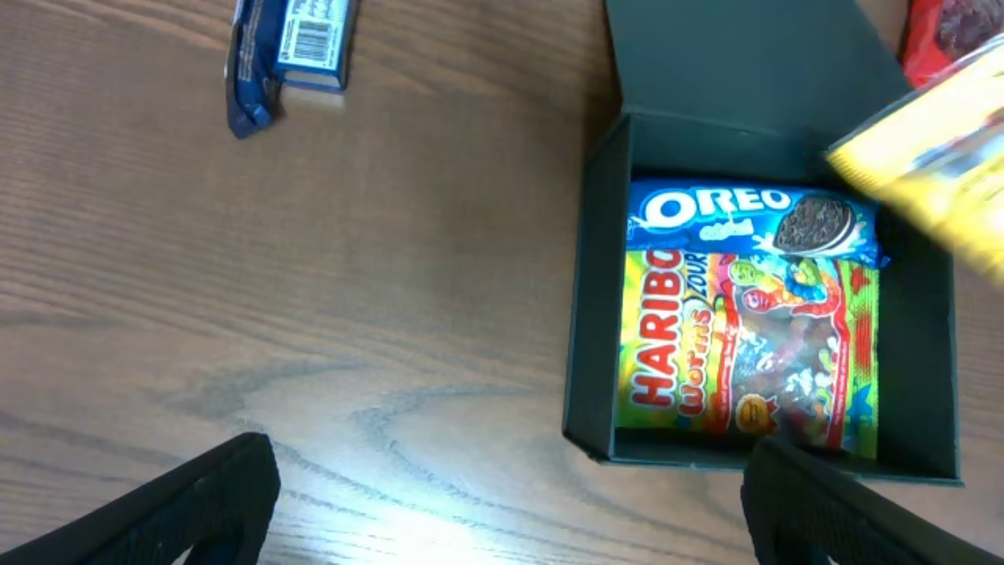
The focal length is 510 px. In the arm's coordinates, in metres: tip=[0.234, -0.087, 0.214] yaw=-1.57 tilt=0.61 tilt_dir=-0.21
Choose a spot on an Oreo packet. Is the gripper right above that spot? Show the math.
Oreo packet: pixel (702, 217)
Spot straight below the gripper: (449, 386)
Error right in the picture ≈ 0.144 m
Error up in the picture ≈ 0.103 m
Picture right, in the arm's axes = (cos(yaw), sin(yaw)) = (cos(-1.57), sin(-1.57)) = (0.001, -1.000)
Picture up, in the arm's axes = (-sin(yaw), cos(yaw)) = (1.000, 0.001)
Move = error right × picture right + error up × picture up = 0.144 × (0.001, -1.000) + 0.103 × (1.000, 0.001) = (0.103, -0.144) m
Goal = tip + move = (0.234, -0.087) + (0.103, -0.144) = (0.337, -0.231) m
Distance to move = √(0.103² + (-0.144)²) = 0.177 m
Lined up (within 0.02 m)? 0.177 ≥ 0.02, so no
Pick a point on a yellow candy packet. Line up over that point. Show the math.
Yellow candy packet: pixel (921, 157)
Spot straight below the gripper: (449, 386)
Error right in the picture ≈ 0.175 m
Error up in the picture ≈ 0.099 m
Picture right, in the arm's axes = (cos(yaw), sin(yaw)) = (cos(-1.57), sin(-1.57)) = (0.001, -1.000)
Picture up, in the arm's axes = (-sin(yaw), cos(yaw)) = (1.000, 0.001)
Move = error right × picture right + error up × picture up = 0.175 × (0.001, -1.000) + 0.099 × (1.000, 0.001) = (0.099, -0.175) m
Goal = tip + move = (0.234, -0.087) + (0.099, -0.175) = (0.333, -0.262) m
Distance to move = √(0.099² + (-0.175)²) = 0.201 m
Lined up before moving (within 0.02 m)? 0.201 ≥ 0.02, so no
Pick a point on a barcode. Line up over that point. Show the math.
Barcode: pixel (316, 32)
Spot straight below the gripper: (449, 386)
Error right in the picture ≈ -0.089 m
Error up in the picture ≈ 0.215 m
Picture right, in the arm's axes = (cos(yaw), sin(yaw)) = (cos(-1.57), sin(-1.57)) = (0.001, -1.000)
Picture up, in the arm's axes = (-sin(yaw), cos(yaw)) = (1.000, 0.001)
Move = error right × picture right + error up × picture up = -0.089 × (0.001, -1.000) + 0.215 × (1.000, 0.001) = (0.215, 0.089) m
Goal = tip + move = (0.234, -0.087) + (0.215, 0.089) = (0.449, 0.002) m
Distance to move = √(0.215² + 0.089²) = 0.233 m
Lined up before moving (within 0.02 m)? 0.233 ≥ 0.02, so no
